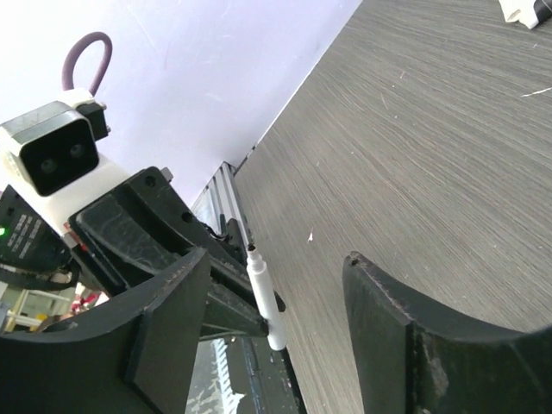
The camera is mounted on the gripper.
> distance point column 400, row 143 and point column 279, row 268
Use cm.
Roughly 23.4 centimeters.
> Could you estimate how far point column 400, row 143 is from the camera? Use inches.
I'd say 17.2 inches.
